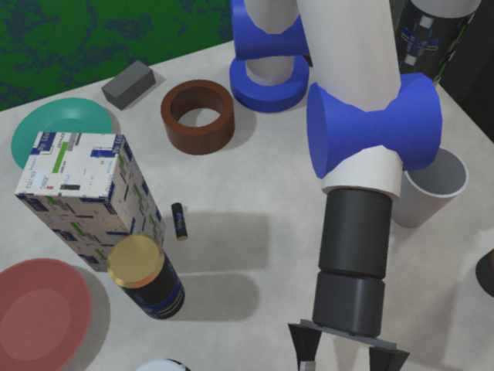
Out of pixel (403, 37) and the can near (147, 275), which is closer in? The can near (147, 275)
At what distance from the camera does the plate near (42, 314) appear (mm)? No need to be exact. 479 millimeters
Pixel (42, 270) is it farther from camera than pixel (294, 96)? No
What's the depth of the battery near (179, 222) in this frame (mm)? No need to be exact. 525 millimeters
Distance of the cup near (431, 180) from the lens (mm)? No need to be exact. 508 millimeters
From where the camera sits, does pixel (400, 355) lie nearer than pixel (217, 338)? Yes
